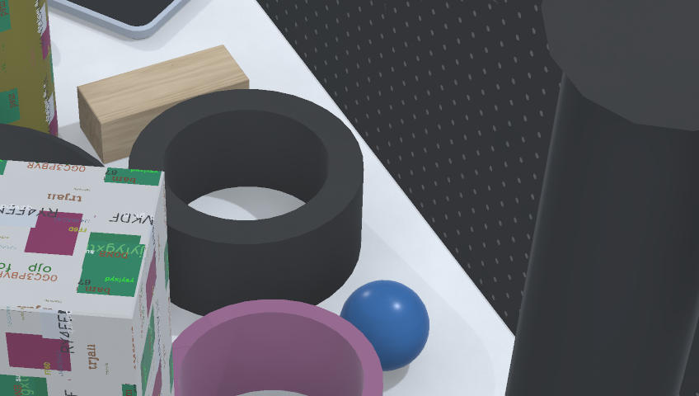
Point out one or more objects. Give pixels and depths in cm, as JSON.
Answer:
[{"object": "ball", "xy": [389, 321], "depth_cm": 94.6}, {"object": "block", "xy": [149, 96], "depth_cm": 106.8}]

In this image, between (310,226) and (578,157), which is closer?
(578,157)

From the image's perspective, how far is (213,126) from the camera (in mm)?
1030

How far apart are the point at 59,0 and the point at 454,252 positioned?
682mm

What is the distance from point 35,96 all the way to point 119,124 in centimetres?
4.6

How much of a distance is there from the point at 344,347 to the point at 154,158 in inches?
5.55

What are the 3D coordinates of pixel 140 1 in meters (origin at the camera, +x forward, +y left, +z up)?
(1.154, 0.109, 0.103)

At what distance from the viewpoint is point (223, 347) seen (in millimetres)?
935

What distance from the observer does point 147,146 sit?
100.7 cm

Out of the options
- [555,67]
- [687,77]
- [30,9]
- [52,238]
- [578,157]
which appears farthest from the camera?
[555,67]

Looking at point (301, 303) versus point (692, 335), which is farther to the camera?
point (301, 303)

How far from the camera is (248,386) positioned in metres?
0.958

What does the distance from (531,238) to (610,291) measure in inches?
40.88

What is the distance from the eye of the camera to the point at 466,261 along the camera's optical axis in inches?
69.28

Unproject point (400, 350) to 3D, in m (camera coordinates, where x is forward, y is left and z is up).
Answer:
(0.949, -0.022, -0.065)

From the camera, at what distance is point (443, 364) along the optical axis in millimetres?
976

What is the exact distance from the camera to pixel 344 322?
3.039 feet

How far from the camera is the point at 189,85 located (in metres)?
1.074
